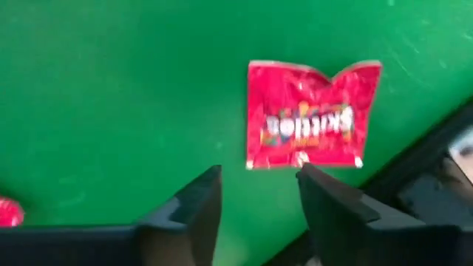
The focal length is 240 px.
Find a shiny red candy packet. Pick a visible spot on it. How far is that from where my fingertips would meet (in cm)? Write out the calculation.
Where the fingertips would meet: pixel (264, 174), depth ≈ 10.9 cm
Shiny red candy packet: pixel (309, 108), depth ≈ 14.9 cm
Forward = object depth - fingertip depth = 14.9 - 10.9 = 4.0 cm
Right of the fingertips ≈ 3.2 cm
Down from the fingertips ≈ -3.4 cm
Total distance = sqrt(forward^2 + right^2 + down^2) = sqrt(4.0^2 + 3.2^2 + (-3.4)^2) = 6.1 cm
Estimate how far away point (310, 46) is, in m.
0.142
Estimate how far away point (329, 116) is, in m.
0.152
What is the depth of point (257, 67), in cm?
14.0
